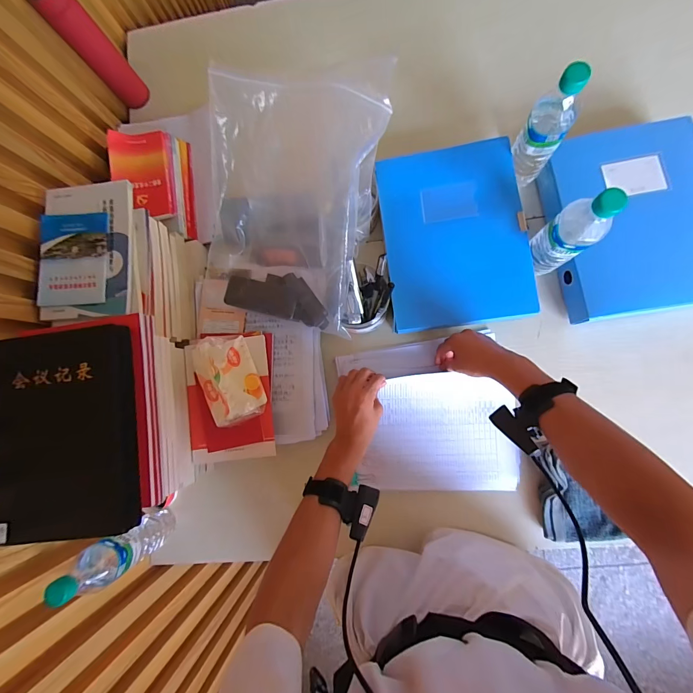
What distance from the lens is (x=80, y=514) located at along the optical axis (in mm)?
583

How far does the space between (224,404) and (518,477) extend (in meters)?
0.518

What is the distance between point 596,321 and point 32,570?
3.179 feet

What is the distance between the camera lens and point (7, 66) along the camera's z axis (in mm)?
517

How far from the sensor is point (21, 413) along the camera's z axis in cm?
45.3

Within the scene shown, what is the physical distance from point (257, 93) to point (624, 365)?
78.1 centimetres

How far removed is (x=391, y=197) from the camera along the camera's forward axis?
58.6 cm

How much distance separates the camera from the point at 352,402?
0.510 m

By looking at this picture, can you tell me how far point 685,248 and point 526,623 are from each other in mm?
628

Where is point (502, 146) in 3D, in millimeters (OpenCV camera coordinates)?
(269, -346, 571)

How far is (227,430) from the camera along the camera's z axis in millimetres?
560

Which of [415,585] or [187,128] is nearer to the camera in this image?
[415,585]

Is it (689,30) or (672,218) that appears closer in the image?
(672,218)

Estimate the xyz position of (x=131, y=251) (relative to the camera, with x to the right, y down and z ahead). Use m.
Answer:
(-0.332, -0.147, 0.509)

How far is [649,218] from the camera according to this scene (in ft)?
1.844

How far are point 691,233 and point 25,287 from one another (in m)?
1.053

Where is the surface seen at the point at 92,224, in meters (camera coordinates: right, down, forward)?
(-0.390, -0.188, 0.506)

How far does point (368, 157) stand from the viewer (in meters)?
0.505

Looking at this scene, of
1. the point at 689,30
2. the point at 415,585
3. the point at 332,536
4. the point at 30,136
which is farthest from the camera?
the point at 689,30

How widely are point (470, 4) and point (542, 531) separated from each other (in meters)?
1.080

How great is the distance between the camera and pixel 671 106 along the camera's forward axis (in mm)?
622

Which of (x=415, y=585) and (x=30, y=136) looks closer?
(x=415, y=585)

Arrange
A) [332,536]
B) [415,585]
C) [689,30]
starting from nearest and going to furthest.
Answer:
[332,536] < [415,585] < [689,30]
